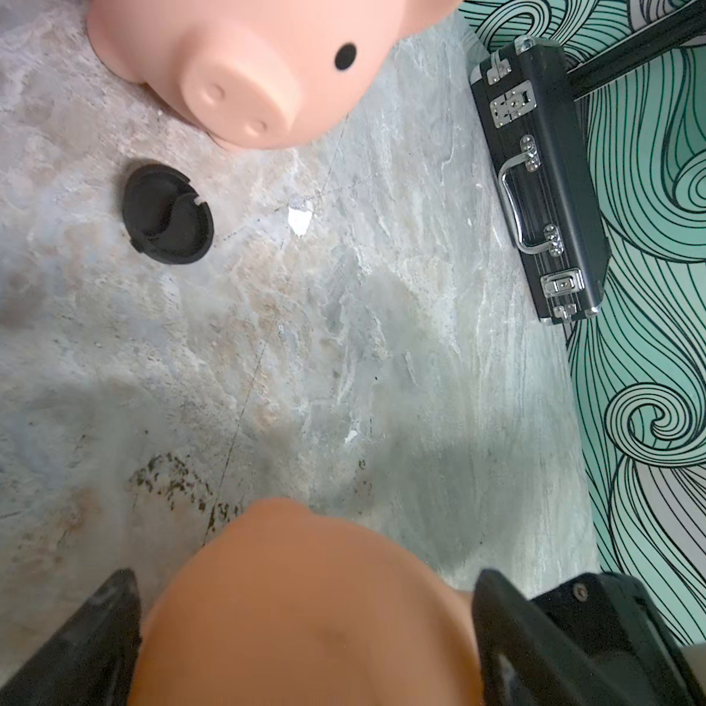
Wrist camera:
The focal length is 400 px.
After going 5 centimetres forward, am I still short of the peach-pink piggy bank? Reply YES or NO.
YES

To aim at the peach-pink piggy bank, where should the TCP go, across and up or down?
left 1.1 centimetres, up 10.7 centimetres

